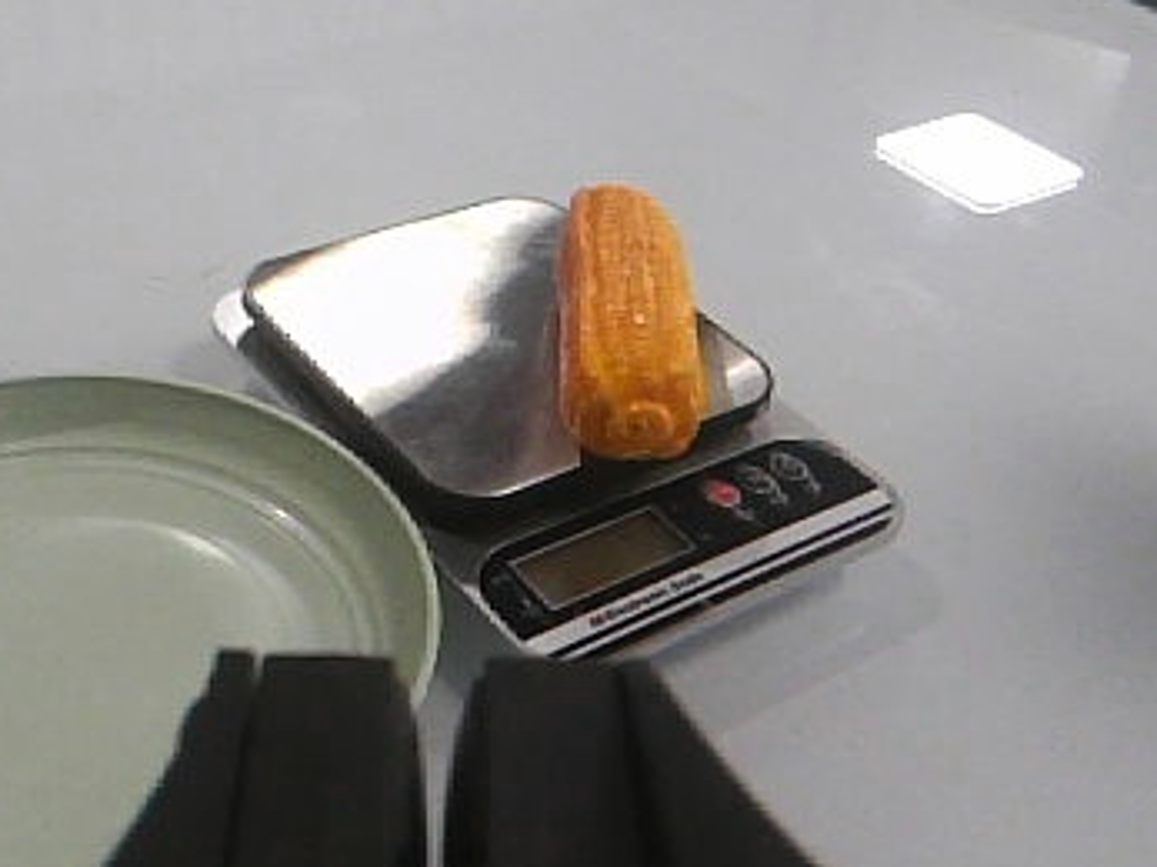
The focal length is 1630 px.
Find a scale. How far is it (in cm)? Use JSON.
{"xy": [405, 331], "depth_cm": 53.0}
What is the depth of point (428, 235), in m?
0.581
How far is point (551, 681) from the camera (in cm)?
10.9
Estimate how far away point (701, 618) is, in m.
0.458
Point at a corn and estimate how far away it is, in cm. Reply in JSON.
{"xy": [625, 298], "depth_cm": 48.8}
